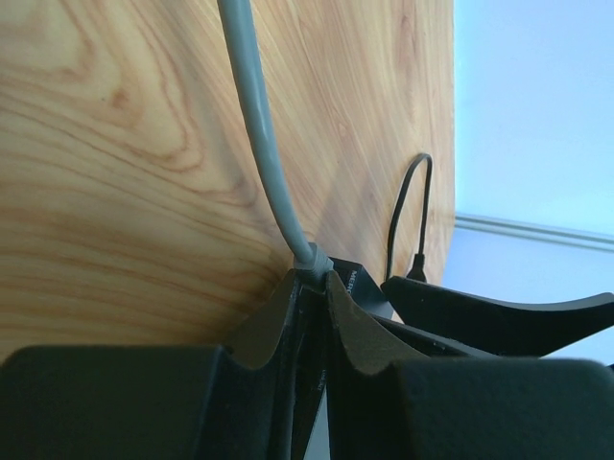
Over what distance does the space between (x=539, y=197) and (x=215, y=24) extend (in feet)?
2.420

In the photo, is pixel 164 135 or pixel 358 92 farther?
pixel 358 92

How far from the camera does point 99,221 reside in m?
0.076

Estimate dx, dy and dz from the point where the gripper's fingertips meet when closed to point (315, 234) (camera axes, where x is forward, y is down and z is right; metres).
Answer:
(0.025, -0.020, 0.002)

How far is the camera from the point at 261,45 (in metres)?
0.113

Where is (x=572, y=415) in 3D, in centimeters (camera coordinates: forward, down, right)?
(3.0, 1.5, 2.1)

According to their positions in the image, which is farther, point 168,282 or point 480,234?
point 480,234

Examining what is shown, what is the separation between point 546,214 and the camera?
73.6 centimetres

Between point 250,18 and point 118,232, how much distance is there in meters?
0.057

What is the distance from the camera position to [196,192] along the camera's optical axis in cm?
10.0

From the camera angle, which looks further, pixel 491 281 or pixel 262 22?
pixel 491 281

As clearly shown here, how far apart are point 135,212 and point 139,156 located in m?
0.012

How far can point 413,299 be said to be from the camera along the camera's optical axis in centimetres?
22.3

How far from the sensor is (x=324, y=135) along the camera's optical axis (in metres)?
0.164

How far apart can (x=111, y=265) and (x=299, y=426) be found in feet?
0.288

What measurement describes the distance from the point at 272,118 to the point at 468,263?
83.7cm

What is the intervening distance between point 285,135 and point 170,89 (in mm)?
54

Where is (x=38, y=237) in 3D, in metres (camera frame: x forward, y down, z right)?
(0.066, 0.001, -0.049)

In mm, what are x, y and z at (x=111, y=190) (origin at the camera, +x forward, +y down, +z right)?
(77, -9, -42)

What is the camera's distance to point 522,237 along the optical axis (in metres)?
0.833

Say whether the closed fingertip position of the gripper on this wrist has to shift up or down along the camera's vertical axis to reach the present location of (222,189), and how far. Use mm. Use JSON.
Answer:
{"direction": "up", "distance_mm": 33}

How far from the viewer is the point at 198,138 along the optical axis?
0.316ft

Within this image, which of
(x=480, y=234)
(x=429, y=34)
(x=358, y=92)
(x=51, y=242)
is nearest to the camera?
(x=51, y=242)

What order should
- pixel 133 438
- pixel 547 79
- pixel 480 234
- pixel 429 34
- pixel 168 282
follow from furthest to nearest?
pixel 480 234
pixel 547 79
pixel 429 34
pixel 168 282
pixel 133 438

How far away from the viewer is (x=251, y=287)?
133mm

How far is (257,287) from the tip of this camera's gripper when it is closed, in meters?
0.023

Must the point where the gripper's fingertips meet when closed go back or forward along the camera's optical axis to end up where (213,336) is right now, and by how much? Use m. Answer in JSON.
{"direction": "back", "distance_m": 0.031}
